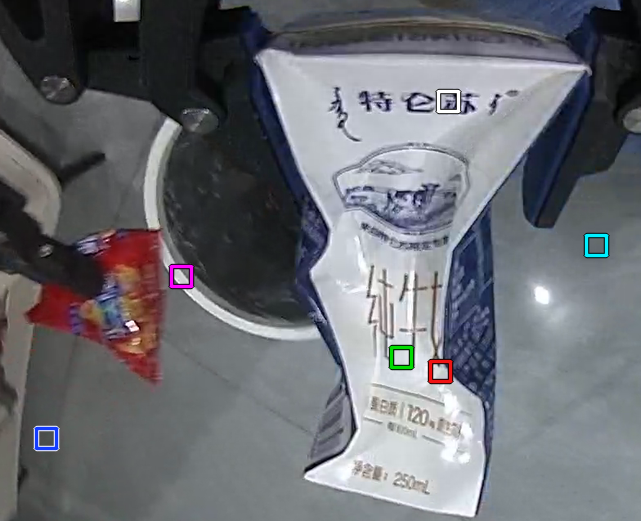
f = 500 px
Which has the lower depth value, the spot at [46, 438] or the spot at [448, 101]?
spot at [448, 101]

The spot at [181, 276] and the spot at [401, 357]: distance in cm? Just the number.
39

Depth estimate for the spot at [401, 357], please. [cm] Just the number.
11

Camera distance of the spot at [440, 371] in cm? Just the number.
11

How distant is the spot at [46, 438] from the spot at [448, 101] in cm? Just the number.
144

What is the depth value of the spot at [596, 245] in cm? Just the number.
62

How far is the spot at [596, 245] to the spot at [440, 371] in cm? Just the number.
62

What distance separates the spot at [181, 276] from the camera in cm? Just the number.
47

